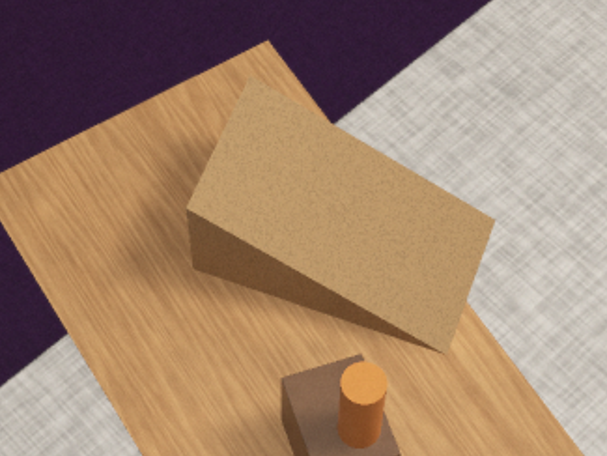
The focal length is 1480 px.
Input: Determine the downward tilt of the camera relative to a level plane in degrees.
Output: 60
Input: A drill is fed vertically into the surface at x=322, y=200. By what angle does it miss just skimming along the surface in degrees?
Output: 66
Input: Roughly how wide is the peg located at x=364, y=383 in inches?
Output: 1
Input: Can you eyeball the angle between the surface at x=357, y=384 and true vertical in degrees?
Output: 90
